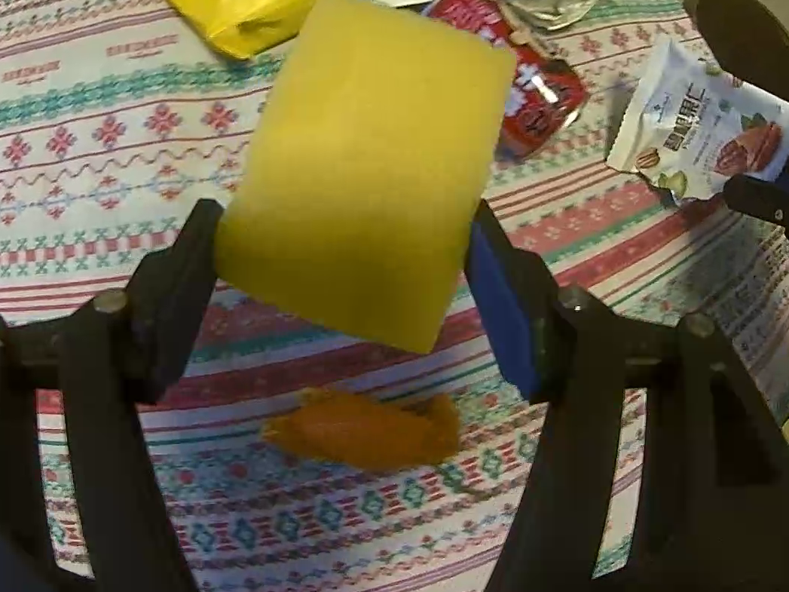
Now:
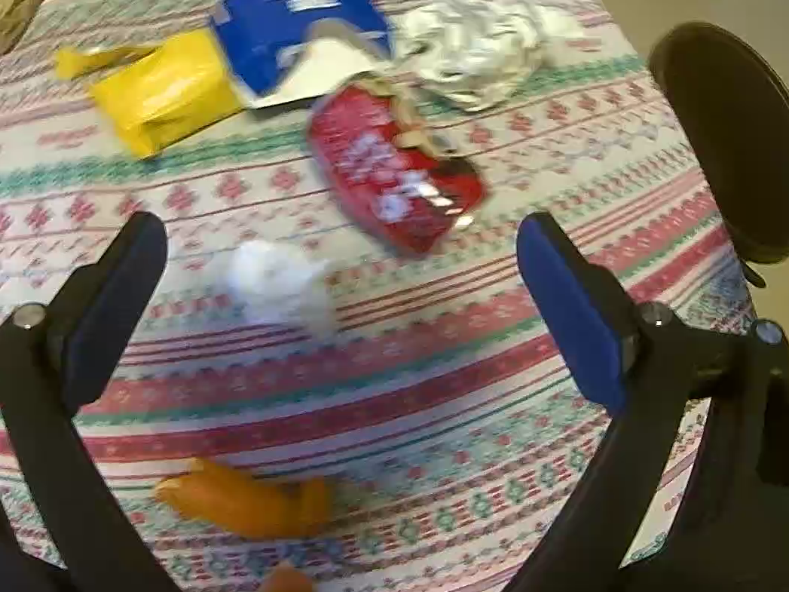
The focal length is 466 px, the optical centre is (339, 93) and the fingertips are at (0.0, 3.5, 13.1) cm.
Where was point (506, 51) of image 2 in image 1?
out of view
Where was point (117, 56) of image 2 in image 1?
out of view
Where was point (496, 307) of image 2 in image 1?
[589, 210]
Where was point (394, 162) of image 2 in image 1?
[511, 56]
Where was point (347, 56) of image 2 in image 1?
out of view
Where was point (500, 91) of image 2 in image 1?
[574, 12]
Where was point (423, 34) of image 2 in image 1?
out of view
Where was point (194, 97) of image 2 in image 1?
[293, 0]
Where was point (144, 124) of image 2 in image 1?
[238, 25]
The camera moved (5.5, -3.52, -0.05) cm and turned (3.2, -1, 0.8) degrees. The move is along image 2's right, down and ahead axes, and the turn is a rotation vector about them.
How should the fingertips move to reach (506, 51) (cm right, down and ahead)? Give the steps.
Match in image 1: out of view, so can't triangulate
Depth ≈ 23.4 cm
Right of the camera ≈ 8.8 cm
Down from the camera ≈ -2.2 cm
Offset = (right, down, depth) - fingertips = (8.8, -2.2, 23.4) - (0.0, 3.5, 13.1) = (8.8, -5.7, 10.3) cm
Would closing now pinch that exact spot? no
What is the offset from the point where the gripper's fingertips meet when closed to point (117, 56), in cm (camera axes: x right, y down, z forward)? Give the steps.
Match in image 1: out of view, so can't triangulate
Depth ≈ 25.3 cm
Right of the camera ≈ -13.2 cm
Down from the camera ≈ -2.2 cm
Offset = (right, down, depth) - fingertips = (-13.2, -2.2, 25.3) - (0.0, 3.5, 13.1) = (-13.2, -5.7, 12.2) cm
Would closing now pinch that exact spot? no
